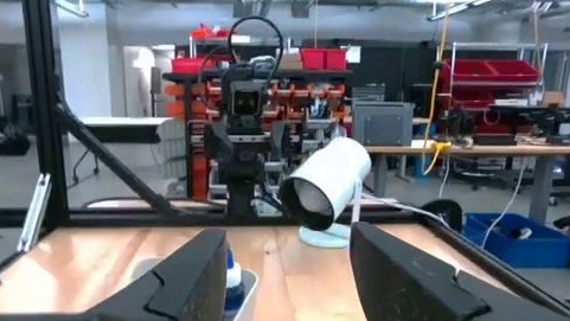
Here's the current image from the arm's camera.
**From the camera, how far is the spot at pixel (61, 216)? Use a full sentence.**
The spot at pixel (61, 216) lies at roughly 2.2 feet from the camera.

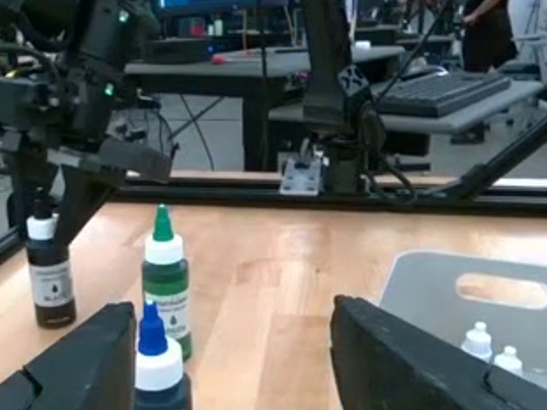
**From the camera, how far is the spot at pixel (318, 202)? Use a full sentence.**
The spot at pixel (318, 202) lies at roughly 2.6 feet from the camera.

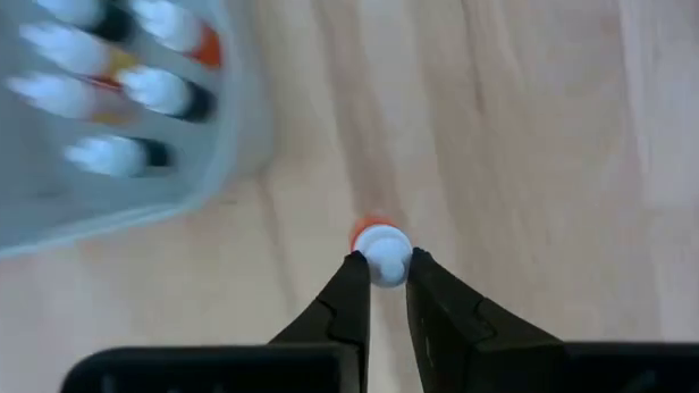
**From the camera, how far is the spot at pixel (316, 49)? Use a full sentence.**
The spot at pixel (316, 49) lies at roughly 0.6 feet from the camera.

